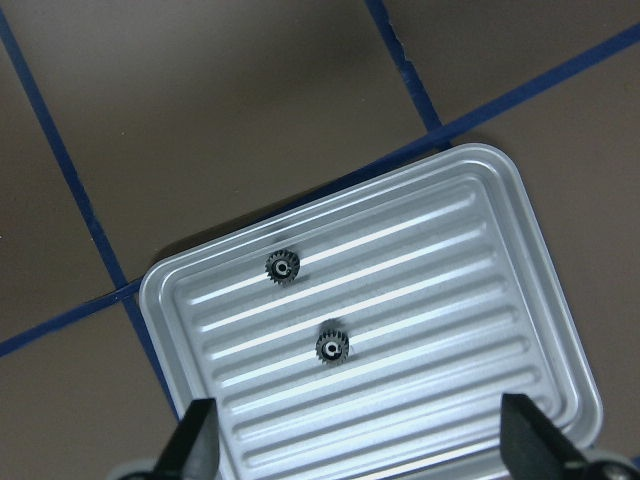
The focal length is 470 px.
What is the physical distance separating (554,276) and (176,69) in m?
0.28

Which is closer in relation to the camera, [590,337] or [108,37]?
[590,337]

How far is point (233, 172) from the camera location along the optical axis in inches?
12.52

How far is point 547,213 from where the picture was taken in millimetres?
292

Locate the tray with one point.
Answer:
(480, 301)

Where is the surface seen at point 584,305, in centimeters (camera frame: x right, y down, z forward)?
(16.5, 4.1, 29.1)

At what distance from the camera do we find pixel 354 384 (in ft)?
1.02

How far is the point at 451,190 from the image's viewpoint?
297 millimetres

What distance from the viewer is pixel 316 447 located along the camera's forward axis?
31.5cm

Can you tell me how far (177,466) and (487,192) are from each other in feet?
0.80

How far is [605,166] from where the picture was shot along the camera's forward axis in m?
0.29

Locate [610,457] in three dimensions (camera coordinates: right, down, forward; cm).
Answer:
(17.2, 13.0, 27.6)

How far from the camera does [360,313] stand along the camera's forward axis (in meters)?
0.31

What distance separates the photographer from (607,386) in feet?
0.96

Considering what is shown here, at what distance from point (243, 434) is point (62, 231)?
19.5 centimetres

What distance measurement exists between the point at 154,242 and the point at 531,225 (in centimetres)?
25.1

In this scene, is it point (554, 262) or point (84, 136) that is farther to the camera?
point (84, 136)
